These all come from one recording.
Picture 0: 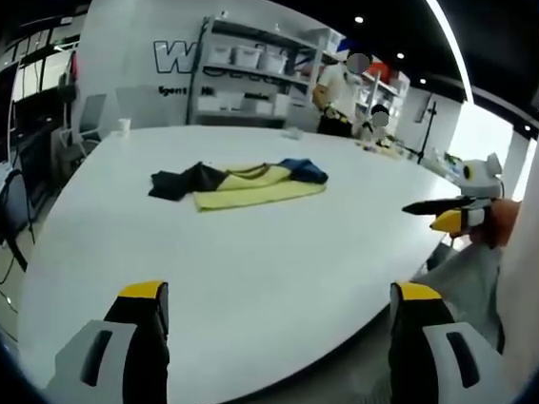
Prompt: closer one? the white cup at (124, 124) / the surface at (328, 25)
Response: From the camera's viewpoint, the closer of the white cup at (124, 124) and the surface at (328, 25) is the white cup at (124, 124).

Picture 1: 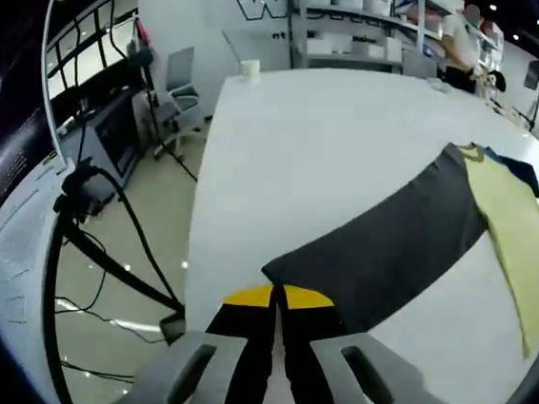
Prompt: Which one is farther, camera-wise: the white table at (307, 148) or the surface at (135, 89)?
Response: In terms of distance to the camera, between the white table at (307, 148) and the surface at (135, 89) the larger belongs to the surface at (135, 89).

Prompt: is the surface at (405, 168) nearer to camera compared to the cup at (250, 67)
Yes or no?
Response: yes

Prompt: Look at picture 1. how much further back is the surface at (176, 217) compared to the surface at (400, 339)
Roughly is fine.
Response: Seen from the camera, the surface at (176, 217) lies further off than the surface at (400, 339) by about 1.20 meters.

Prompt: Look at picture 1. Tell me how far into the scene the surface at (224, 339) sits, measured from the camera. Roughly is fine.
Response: From the look of it, the surface at (224, 339) is 0.06 meters from the camera.

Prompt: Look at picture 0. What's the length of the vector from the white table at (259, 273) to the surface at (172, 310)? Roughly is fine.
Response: The distance of the white table at (259, 273) from the surface at (172, 310) is about 0.14 meters.

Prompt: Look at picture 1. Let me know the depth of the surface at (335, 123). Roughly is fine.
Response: The distance between the lens and the surface at (335, 123) is 0.36 meters.

